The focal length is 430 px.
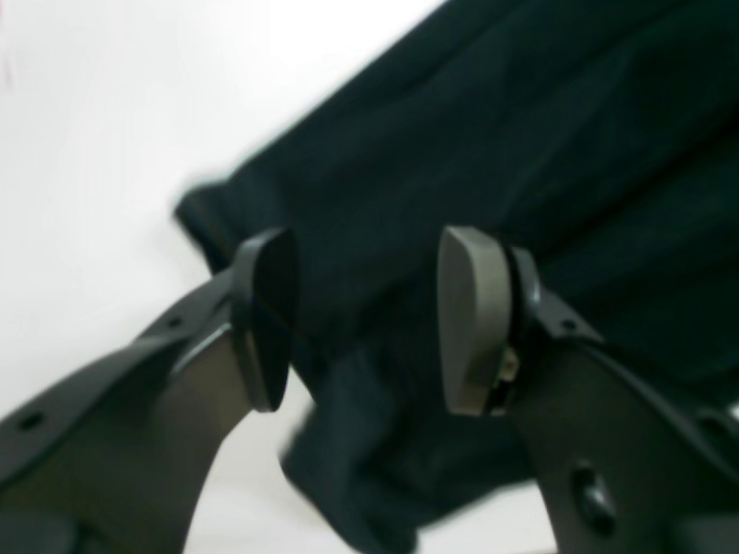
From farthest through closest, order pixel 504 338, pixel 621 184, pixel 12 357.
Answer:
1. pixel 12 357
2. pixel 621 184
3. pixel 504 338

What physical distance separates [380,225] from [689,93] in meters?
0.129

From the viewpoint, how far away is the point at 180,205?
0.756 feet

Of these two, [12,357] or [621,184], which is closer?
[621,184]

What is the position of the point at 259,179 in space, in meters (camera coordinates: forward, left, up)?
(0.207, 0.053, 0.047)

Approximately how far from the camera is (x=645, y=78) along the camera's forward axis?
0.525 feet

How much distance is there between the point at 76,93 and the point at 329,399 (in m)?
0.209

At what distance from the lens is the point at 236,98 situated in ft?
0.680

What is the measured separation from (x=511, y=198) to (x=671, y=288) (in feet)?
0.227

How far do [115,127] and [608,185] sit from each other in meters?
0.240

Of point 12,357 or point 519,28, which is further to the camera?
point 12,357

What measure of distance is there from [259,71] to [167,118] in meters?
0.057

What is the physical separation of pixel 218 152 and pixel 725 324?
0.236 m

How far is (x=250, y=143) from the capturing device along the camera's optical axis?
0.211 metres

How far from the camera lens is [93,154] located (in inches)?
9.38

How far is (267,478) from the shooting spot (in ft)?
0.853

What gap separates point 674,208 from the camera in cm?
15.4

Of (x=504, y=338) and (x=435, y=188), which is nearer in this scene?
(x=504, y=338)

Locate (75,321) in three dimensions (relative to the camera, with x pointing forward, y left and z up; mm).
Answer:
(280, 190, -29)

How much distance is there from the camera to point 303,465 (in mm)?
235

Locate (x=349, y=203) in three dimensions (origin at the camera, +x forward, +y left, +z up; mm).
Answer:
(183, 8, 32)

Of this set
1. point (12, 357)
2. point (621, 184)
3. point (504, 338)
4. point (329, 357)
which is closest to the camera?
point (504, 338)

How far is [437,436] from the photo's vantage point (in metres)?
0.198
